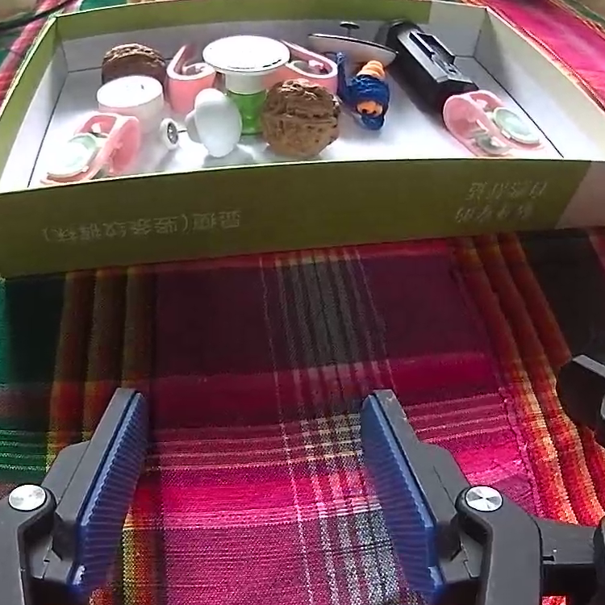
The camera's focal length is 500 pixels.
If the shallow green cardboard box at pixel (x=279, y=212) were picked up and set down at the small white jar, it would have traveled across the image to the left.
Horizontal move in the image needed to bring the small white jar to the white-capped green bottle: right.
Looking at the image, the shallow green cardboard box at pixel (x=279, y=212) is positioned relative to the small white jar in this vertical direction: down.
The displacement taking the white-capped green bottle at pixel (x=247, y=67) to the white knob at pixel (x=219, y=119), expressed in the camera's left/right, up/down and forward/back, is 0.01 meters to the left, 0.02 meters down and 0.00 meters back.
